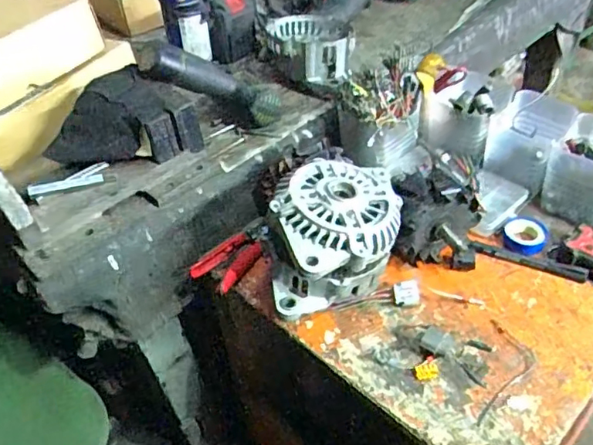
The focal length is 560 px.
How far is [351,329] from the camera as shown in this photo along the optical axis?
628 mm

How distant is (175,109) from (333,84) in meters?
0.273

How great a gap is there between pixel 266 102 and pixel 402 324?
13.70 inches

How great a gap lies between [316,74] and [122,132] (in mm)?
320

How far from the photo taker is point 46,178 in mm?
672

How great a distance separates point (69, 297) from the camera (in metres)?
0.635

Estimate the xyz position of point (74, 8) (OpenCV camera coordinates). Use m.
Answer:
(-0.304, -0.294, 0.770)

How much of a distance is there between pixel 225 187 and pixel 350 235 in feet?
0.771

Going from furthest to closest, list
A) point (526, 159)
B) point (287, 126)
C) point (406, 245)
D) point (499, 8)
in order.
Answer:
point (499, 8), point (287, 126), point (526, 159), point (406, 245)

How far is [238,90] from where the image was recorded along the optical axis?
781 millimetres

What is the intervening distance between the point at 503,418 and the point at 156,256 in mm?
423

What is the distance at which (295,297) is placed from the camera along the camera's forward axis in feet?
1.962

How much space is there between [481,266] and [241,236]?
1.003 feet

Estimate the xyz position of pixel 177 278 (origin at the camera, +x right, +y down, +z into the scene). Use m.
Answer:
(-0.154, 0.073, 0.730)

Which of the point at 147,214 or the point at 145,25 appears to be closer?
the point at 147,214

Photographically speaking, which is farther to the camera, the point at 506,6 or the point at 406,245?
the point at 506,6

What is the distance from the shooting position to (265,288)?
2.239 ft

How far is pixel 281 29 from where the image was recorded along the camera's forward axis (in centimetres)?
93.3

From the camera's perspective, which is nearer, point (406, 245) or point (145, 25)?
point (406, 245)

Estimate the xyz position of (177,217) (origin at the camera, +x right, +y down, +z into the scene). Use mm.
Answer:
(-150, -6, 704)

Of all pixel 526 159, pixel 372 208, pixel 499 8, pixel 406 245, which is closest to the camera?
pixel 372 208

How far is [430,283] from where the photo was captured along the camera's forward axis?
66.5cm

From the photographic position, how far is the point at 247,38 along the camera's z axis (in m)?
0.967
